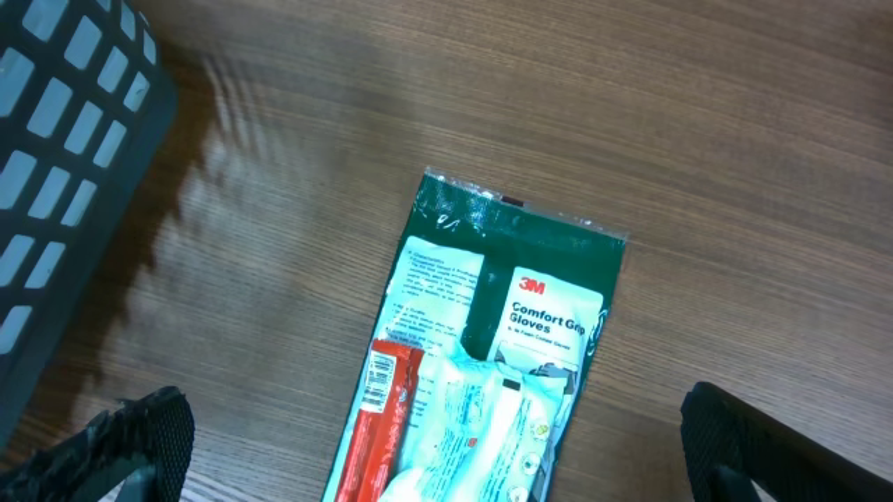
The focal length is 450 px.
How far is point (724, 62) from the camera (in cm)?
32.9
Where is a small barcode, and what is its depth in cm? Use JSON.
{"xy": [380, 371], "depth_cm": 26.2}
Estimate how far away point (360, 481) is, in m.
0.250
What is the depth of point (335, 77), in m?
0.317
